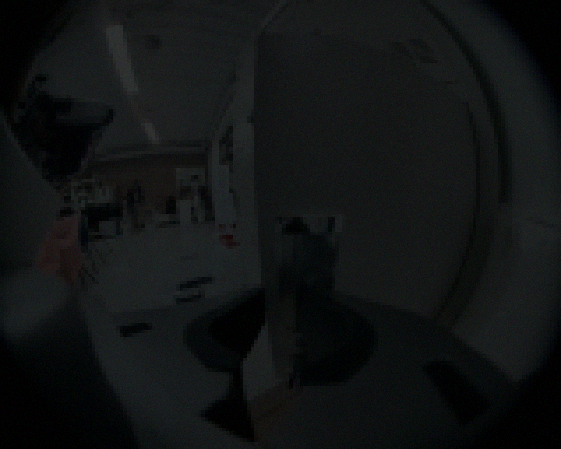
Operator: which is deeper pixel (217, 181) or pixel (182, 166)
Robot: I think pixel (182, 166).
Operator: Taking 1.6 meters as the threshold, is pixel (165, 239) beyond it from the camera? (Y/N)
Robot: Y
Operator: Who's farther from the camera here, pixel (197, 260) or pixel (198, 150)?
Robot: My answer is pixel (198, 150).
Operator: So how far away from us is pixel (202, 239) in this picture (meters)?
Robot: 2.29 meters from the camera.
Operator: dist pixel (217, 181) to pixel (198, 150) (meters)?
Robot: 2.96 meters or so.
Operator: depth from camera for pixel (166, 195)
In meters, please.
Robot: About 3.44 meters from the camera.
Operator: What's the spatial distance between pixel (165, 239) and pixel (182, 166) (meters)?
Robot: About 2.69 meters apart.
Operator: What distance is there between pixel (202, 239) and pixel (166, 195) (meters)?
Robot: It's about 2.69 meters.
